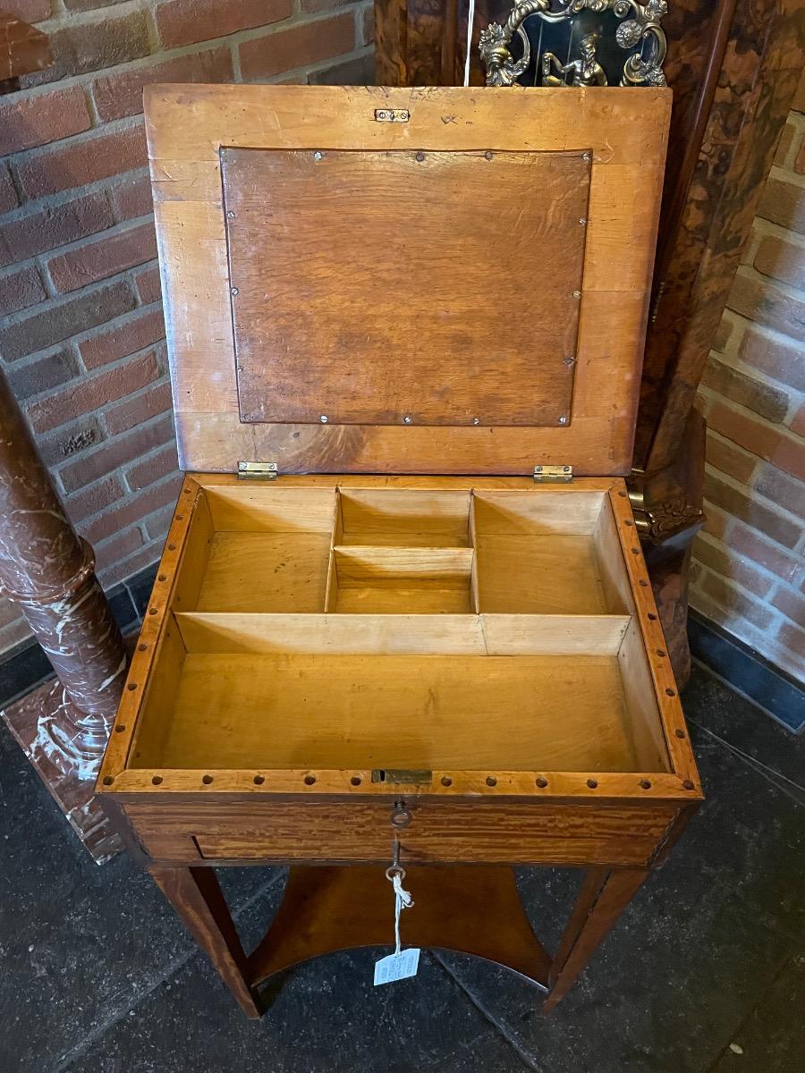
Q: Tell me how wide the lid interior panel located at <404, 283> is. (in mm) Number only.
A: 364
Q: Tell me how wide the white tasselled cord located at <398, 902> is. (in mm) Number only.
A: 18
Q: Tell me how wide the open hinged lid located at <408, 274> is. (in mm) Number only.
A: 506
